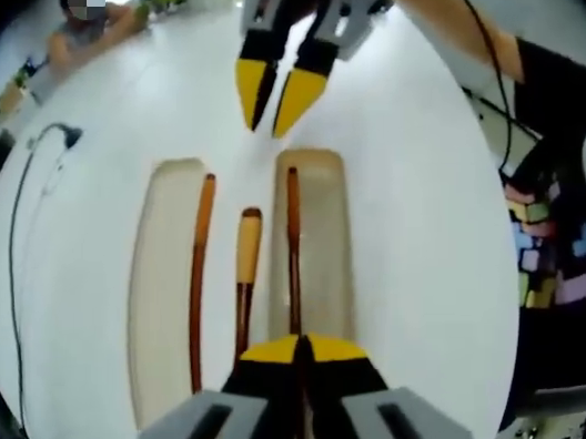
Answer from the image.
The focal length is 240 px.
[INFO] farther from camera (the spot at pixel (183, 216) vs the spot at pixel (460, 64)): The spot at pixel (460, 64).
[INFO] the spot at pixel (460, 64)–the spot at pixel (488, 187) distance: 246.1 cm.
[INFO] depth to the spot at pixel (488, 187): 19.4 cm.
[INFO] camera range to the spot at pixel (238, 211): 17.1 cm.
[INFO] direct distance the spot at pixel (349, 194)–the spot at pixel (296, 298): 8.9 cm.
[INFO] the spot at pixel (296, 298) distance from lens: 14.3 cm.
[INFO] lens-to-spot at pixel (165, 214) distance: 16.8 cm.
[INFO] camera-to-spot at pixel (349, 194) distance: 17.9 cm.
